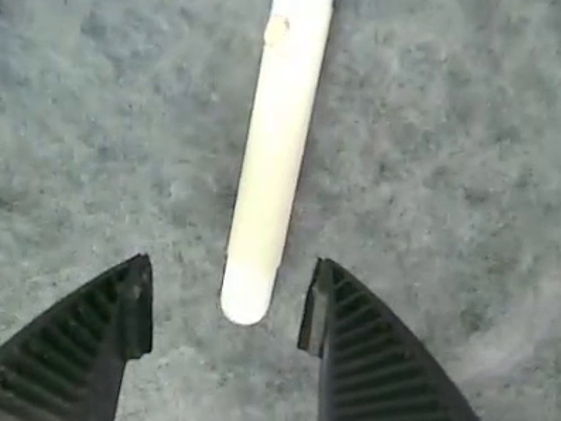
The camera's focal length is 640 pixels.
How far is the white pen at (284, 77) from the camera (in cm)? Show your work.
Actual span ≈ 1.2 cm
Opposite edges: (259, 73), (317, 84)
Apparent span = √((317 - 259)² + (84 - 73)²) = 59 px
Distance = focal length · actual span / apparent span = 640 · 1.2 / 59 = 13.0 cm
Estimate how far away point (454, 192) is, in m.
0.144
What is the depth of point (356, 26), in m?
0.136
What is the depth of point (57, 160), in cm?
14.1
